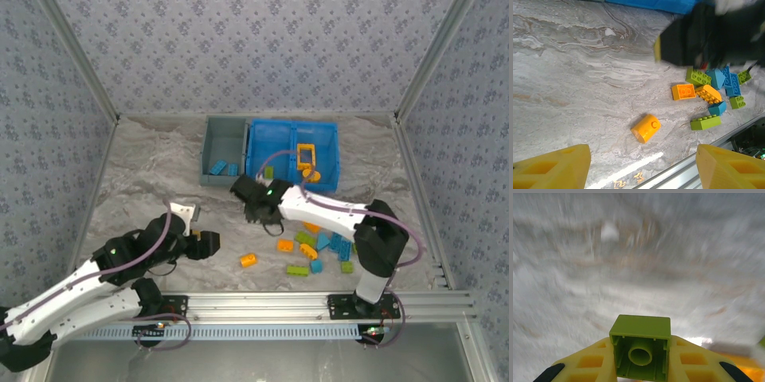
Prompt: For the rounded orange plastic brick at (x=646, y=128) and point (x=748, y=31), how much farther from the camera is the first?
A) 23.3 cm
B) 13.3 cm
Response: B

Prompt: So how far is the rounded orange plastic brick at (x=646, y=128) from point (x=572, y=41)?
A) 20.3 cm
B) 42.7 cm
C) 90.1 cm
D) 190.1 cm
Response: A

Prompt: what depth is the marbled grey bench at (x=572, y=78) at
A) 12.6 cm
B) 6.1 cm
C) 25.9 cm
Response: C

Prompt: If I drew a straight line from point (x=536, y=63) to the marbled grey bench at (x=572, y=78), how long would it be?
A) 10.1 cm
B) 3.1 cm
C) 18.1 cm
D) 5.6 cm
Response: D

